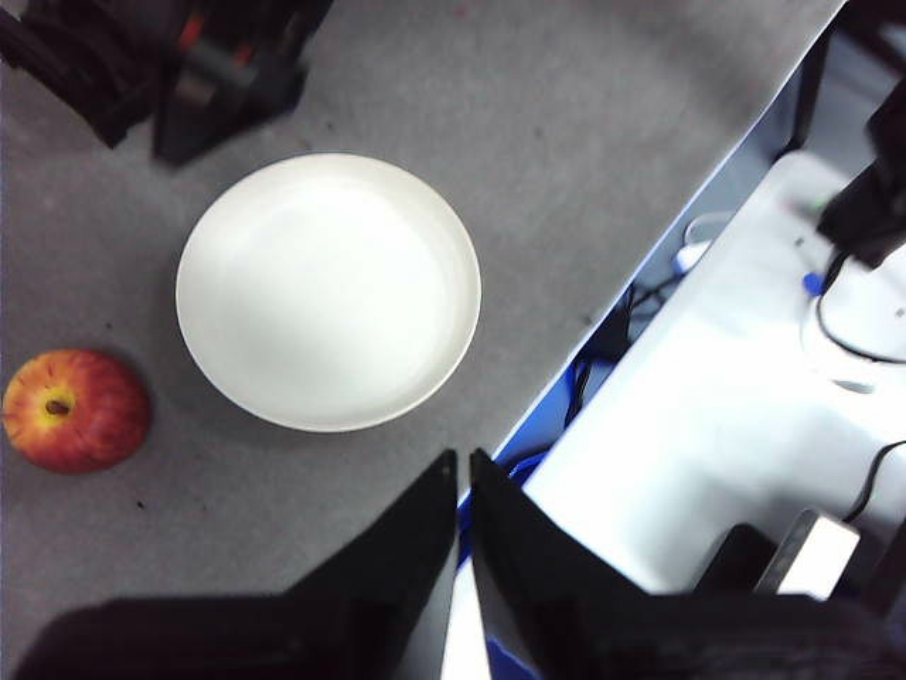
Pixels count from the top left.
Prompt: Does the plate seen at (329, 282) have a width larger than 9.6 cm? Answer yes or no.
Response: yes

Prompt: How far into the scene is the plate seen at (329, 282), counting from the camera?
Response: 44.8 cm

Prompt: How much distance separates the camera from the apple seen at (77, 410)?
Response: 35.5 cm

